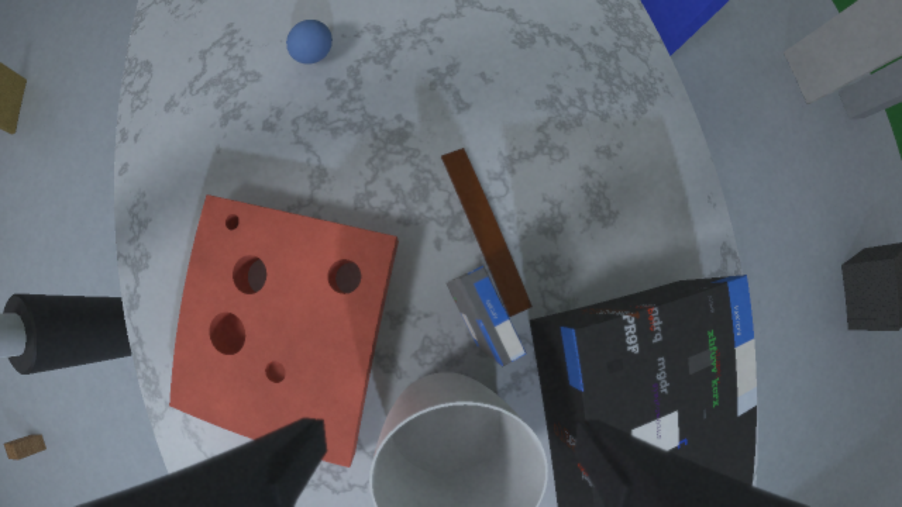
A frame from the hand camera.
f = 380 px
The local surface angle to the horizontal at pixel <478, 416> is 0°.
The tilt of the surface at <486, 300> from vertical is 90°.
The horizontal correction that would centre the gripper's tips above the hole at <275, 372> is 11.0 centimetres.
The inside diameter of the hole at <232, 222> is 1.2 centimetres.
